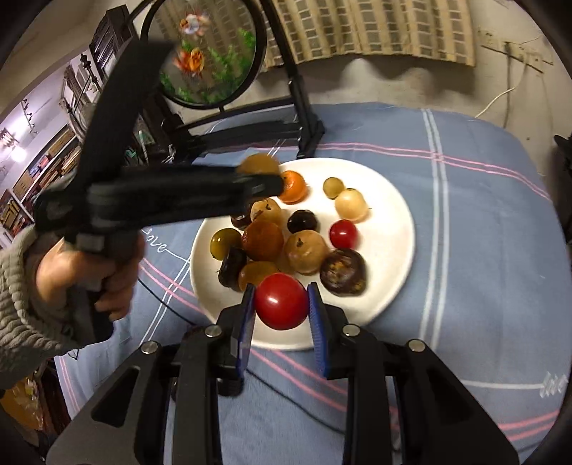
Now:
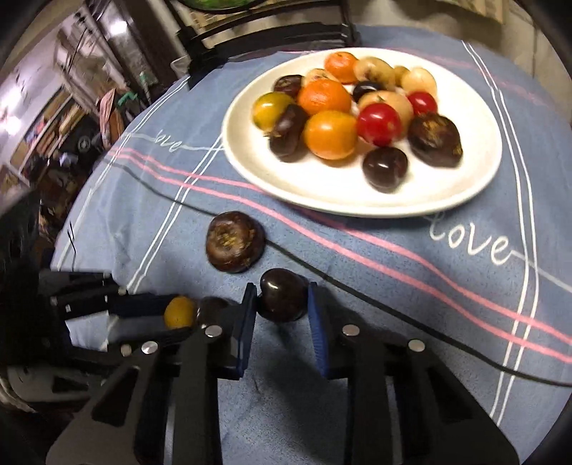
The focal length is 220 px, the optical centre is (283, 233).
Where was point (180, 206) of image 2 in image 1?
[165, 308]
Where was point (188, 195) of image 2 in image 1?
[171, 300]
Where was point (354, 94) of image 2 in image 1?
[291, 225]
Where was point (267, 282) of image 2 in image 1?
hidden
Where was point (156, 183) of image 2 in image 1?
[148, 281]
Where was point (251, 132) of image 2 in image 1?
[209, 261]
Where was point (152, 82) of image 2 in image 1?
[149, 142]
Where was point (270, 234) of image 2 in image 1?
hidden
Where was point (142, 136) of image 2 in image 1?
hidden
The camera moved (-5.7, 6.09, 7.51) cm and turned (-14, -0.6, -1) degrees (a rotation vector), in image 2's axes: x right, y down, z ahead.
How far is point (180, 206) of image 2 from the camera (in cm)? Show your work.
Match in image 1: (165, 308)
Lens distortion: too large to triangulate
Depth by eye ≈ 20.2 cm
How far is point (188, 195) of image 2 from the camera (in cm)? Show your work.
Match in image 1: (171, 300)
Lens distortion: too large to triangulate
Depth by eye ≈ 20.2 cm
